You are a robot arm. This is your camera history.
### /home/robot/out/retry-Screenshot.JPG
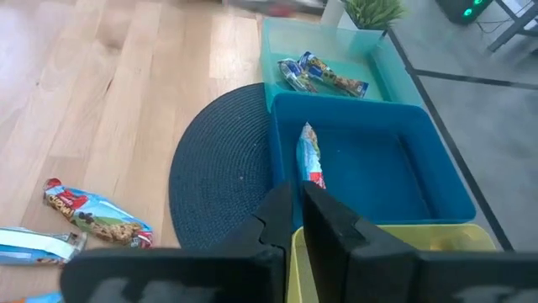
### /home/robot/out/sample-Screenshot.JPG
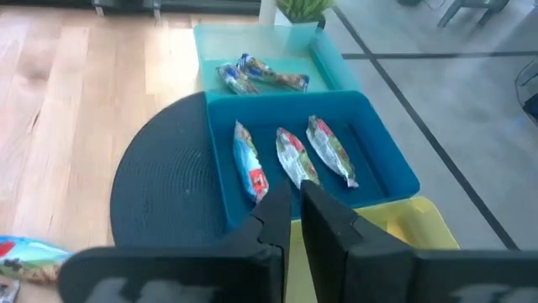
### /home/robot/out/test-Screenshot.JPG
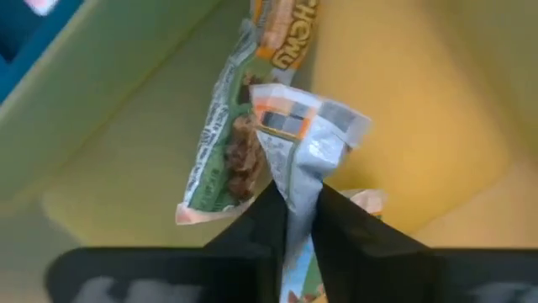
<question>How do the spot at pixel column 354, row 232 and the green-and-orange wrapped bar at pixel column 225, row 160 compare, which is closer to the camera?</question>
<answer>The spot at pixel column 354, row 232.</answer>
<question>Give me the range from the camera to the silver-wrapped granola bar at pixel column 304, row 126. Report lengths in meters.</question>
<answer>0.087 metres.</answer>
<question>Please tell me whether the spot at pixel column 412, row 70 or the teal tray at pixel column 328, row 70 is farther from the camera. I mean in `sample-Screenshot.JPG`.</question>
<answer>The spot at pixel column 412, row 70.</answer>
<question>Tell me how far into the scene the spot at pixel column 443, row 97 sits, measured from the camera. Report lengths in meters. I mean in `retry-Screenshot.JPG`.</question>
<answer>2.306 metres.</answer>
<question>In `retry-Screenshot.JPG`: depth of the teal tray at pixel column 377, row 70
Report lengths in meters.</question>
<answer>0.565 metres.</answer>
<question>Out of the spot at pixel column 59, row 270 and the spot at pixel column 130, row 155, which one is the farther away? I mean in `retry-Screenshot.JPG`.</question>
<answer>The spot at pixel column 130, row 155.</answer>
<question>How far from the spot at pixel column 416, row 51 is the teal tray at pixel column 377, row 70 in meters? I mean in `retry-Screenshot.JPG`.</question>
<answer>2.557 metres.</answer>
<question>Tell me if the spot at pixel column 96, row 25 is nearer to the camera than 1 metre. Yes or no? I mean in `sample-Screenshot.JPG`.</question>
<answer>Yes.</answer>
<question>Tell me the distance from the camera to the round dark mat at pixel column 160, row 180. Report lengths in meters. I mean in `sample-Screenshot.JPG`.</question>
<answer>0.369 metres.</answer>
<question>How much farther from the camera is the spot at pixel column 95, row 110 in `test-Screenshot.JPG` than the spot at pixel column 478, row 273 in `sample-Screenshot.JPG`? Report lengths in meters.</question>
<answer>0.099 metres.</answer>
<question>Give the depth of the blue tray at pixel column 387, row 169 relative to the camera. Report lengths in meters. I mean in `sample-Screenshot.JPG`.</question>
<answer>0.412 metres.</answer>
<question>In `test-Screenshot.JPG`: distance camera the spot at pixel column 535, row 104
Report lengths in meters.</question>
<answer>0.115 metres.</answer>
